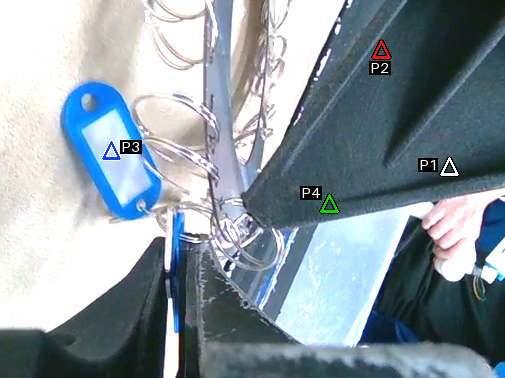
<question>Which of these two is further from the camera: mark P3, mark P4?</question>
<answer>mark P3</answer>
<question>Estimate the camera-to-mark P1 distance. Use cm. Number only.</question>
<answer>12.0</answer>
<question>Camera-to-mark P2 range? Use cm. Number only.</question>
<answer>11.7</answer>
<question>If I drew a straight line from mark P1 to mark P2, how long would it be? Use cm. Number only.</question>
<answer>3.2</answer>
